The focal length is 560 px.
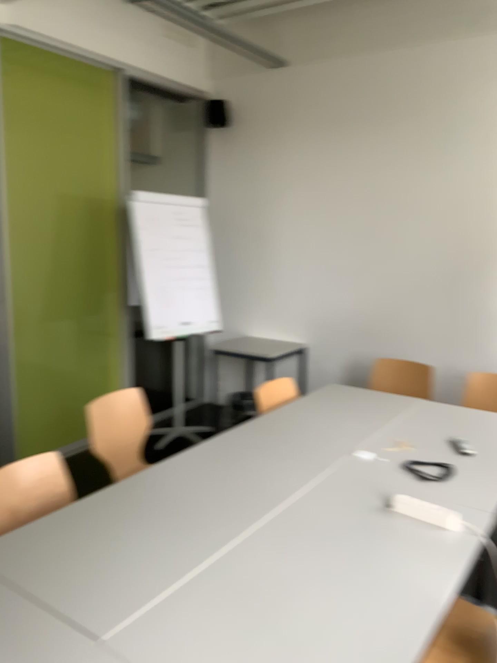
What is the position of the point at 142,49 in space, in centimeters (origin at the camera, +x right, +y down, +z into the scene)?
(-80, -209, 425)

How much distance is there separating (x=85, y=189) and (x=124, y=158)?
49 centimetres

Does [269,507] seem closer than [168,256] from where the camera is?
Yes

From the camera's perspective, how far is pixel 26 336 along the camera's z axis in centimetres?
376

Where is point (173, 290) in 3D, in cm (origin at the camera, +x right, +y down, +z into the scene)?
(-54, -25, 410)

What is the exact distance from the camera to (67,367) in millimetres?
4094

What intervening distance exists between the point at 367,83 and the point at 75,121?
2232mm

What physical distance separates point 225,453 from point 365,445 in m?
0.63

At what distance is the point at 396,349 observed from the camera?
445 cm

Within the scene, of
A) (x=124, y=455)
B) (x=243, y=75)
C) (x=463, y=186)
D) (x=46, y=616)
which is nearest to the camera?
(x=46, y=616)

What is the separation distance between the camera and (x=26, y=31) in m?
3.47

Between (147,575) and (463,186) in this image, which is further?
(463,186)

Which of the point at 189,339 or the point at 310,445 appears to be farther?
the point at 189,339

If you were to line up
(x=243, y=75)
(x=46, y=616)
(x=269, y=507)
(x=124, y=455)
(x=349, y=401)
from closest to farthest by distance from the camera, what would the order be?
(x=46, y=616) < (x=269, y=507) < (x=124, y=455) < (x=349, y=401) < (x=243, y=75)

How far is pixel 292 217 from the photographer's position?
4859 mm

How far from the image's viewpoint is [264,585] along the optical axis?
1.46 metres

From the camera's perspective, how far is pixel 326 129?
4.58m

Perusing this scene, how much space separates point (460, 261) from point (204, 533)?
3.14m

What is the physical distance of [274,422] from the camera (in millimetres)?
2744

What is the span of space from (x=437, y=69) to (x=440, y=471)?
3089mm

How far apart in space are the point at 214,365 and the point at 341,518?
283 cm

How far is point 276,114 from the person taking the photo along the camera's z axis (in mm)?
4824

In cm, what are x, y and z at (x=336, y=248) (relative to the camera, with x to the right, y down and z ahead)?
(74, -63, 466)
